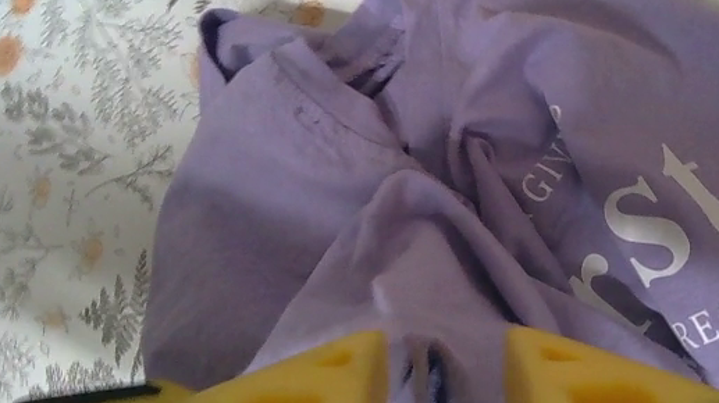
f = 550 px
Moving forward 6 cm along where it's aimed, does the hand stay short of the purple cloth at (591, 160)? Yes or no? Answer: Yes
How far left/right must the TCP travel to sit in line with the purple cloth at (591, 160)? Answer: Right 5.3 cm
